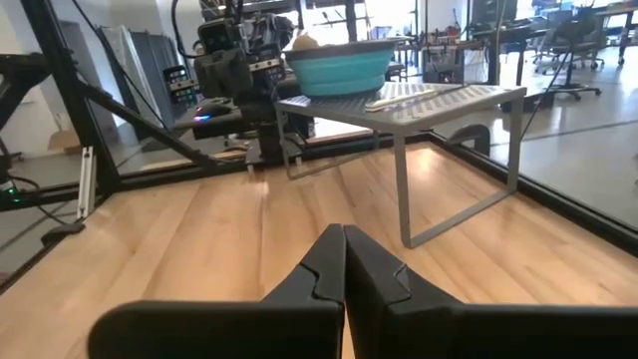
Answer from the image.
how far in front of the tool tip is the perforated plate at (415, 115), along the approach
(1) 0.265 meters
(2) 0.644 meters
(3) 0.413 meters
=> (1) 0.265 meters
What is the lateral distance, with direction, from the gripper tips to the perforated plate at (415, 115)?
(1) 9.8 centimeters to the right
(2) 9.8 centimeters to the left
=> (1) 9.8 centimeters to the right
